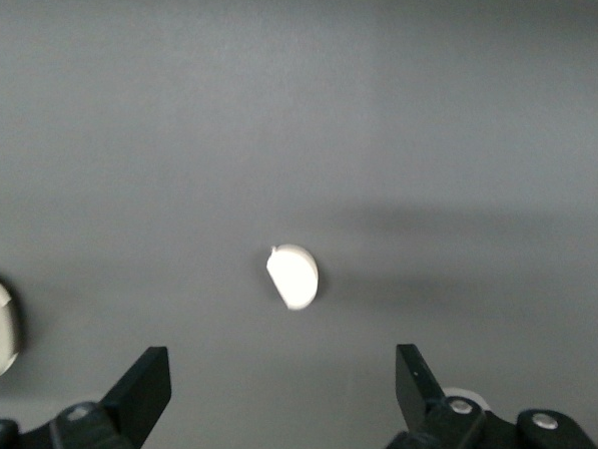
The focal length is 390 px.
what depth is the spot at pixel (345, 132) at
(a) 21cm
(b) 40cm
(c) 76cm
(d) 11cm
b
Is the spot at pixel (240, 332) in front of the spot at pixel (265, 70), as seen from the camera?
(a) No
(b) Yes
a
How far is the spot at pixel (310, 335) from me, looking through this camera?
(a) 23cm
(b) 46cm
b
